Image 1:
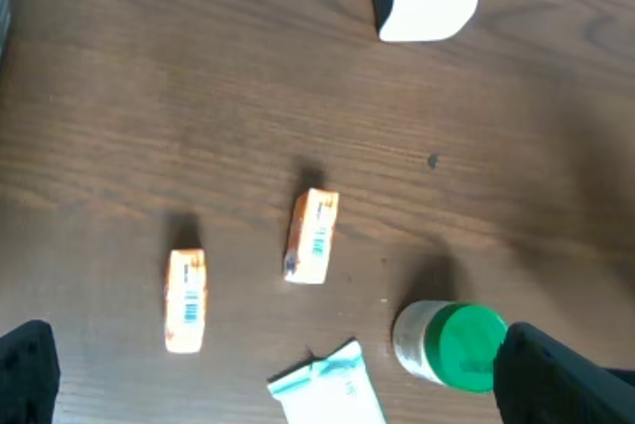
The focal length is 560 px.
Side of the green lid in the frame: right.
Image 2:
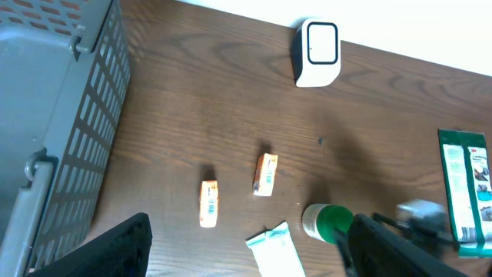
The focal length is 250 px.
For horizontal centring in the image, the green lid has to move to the left.
